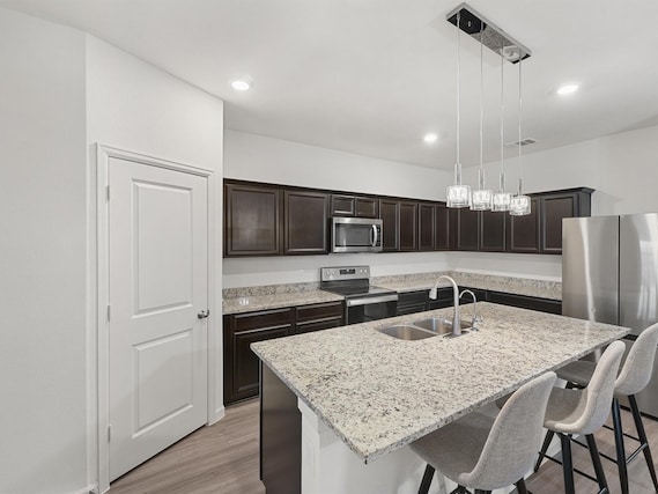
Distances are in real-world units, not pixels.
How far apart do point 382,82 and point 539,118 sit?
178 centimetres

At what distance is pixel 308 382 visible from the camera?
132 cm

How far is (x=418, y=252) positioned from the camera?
5.01 m

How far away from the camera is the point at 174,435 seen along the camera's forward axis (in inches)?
95.4

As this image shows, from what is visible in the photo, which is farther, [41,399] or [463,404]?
[41,399]

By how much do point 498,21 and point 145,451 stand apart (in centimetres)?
346

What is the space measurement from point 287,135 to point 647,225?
11.5 feet

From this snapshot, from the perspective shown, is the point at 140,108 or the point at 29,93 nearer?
the point at 29,93

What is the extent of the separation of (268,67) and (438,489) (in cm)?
271

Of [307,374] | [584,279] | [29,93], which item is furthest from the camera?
[584,279]

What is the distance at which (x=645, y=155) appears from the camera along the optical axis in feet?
10.7

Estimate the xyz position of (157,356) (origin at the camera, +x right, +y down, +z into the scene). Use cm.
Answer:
(-120, 78, 232)

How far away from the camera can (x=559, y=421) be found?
4.64 feet

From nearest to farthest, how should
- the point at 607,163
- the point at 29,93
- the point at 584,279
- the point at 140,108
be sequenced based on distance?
the point at 29,93 < the point at 140,108 < the point at 584,279 < the point at 607,163

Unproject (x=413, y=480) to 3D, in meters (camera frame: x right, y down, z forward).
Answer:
(0.40, 1.09, 1.48)

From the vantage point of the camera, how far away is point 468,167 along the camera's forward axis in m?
5.12

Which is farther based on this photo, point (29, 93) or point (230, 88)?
point (230, 88)

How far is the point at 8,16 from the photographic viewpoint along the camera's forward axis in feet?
5.78

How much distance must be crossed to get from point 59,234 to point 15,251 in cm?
20

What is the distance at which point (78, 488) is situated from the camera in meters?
1.94

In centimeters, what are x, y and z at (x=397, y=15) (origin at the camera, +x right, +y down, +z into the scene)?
(37, -124, 171)

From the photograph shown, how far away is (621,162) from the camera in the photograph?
3.46m

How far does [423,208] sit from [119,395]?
4.03 metres
